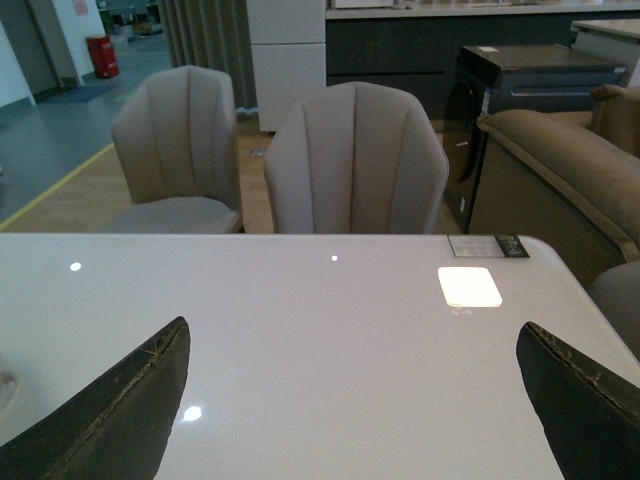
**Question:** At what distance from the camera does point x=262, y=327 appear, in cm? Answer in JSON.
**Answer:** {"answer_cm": 61.1}

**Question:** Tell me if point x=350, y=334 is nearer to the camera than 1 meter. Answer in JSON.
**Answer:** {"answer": true}

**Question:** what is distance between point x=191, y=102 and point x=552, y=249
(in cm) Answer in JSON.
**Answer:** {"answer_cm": 111.2}

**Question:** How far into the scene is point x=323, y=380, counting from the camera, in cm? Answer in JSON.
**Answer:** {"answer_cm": 52.8}

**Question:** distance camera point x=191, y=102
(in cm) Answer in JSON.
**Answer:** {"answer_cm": 128.2}

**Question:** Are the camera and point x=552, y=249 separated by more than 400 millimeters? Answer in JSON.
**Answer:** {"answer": true}

